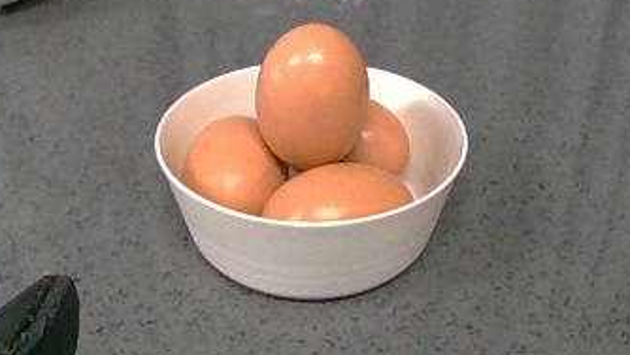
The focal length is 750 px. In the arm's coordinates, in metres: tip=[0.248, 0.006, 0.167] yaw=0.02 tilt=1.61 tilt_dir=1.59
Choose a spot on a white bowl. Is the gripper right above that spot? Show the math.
White bowl: pixel (308, 246)
Spot straight below the gripper: below the picture
Gap right in the picture: about -0.011 m
Gap up in the picture: about 0.122 m
Picture right, in the arm's axes = (cos(yaw), sin(yaw)) = (cos(0.02), sin(0.02)) = (1.000, 0.020)
Picture up, in the arm's axes = (-sin(yaw), cos(yaw)) = (-0.020, 1.000)
Move = gap right * picture right + gap up * picture up = -0.011 * (1.000, 0.020) + 0.122 * (-0.020, 1.000) = (-0.013, 0.122) m
New position = tip + move = (0.248, 0.006) + (-0.013, 0.122) = (0.235, 0.128) m
Length of the move = sqrt((-0.013)^2 + 0.122^2) = 0.123 m
Lined up (within 0.02 m)? 0.123 >= 0.02, so no
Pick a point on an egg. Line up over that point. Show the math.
Egg: pixel (312, 95)
Spot straight below the gripper: below the picture
Gap right in the picture: about -0.008 m
Gap up in the picture: about 0.163 m
Picture right, in the arm's axes = (cos(yaw), sin(yaw)) = (cos(0.02), sin(0.02)) = (1.000, 0.020)
Picture up, in the arm's axes = (-sin(yaw), cos(yaw)) = (-0.020, 1.000)
Move = gap right * picture right + gap up * picture up = -0.008 * (1.000, 0.020) + 0.163 * (-0.020, 1.000) = (-0.011, 0.163) m
New position = tip + move = (0.248, 0.006) + (-0.011, 0.163) = (0.237, 0.169) m
Length of the move = sqrt((-0.011)^2 + 0.163^2) = 0.163 m
Lined up to begin with (within 0.02 m)? 0.163 >= 0.02, so no
